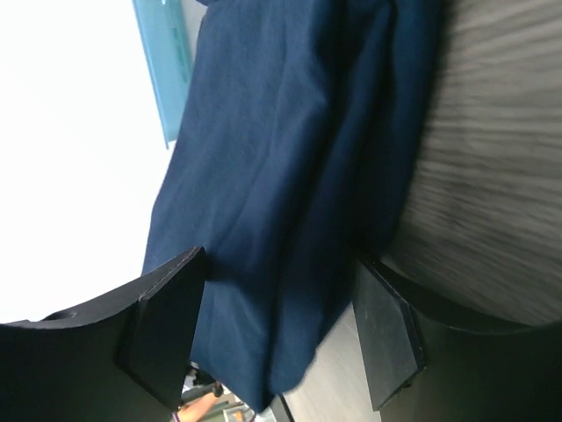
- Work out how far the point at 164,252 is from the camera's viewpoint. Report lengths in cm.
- About 19.8 centimetres
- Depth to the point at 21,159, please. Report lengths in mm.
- About 779 millimetres
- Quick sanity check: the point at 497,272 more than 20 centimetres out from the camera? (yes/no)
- No
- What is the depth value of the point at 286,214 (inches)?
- About 4.6 inches
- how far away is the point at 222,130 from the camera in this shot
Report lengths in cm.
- About 15.5 centimetres
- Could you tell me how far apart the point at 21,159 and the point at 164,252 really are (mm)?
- About 799 millimetres
